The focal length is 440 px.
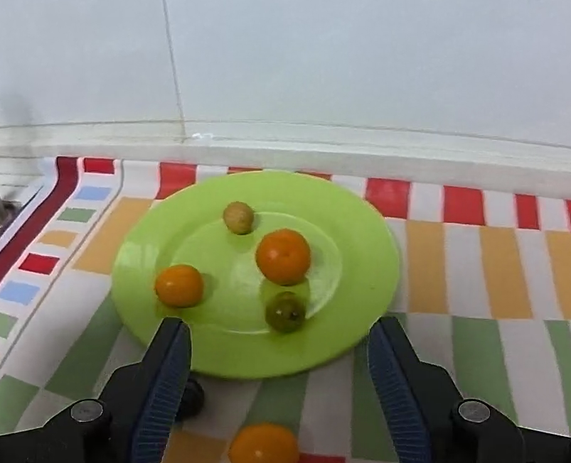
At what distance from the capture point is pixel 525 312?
297mm

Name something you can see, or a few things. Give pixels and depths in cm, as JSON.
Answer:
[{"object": "green plate", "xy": [359, 283], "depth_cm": 31.3}]

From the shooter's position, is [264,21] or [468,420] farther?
[264,21]

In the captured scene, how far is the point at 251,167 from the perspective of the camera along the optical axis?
425 millimetres

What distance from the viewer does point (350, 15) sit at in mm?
330

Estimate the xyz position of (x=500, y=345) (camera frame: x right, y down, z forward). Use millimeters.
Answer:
(153, 82, 277)

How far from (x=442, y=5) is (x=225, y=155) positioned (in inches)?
9.73

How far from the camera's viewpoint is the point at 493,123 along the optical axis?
369 mm

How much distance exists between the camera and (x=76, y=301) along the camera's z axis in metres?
0.323

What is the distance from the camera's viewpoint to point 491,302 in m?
0.308

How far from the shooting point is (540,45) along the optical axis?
31.1 centimetres

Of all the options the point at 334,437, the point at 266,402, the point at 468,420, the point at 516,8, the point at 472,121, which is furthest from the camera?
the point at 472,121

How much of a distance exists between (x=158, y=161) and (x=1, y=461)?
1.307 feet

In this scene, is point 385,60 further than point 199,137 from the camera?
No

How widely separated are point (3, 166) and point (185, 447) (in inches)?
17.33

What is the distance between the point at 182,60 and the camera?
378mm

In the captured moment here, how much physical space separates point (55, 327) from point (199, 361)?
129 millimetres

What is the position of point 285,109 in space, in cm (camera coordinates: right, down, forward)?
(0.0, -11.3, 39.8)
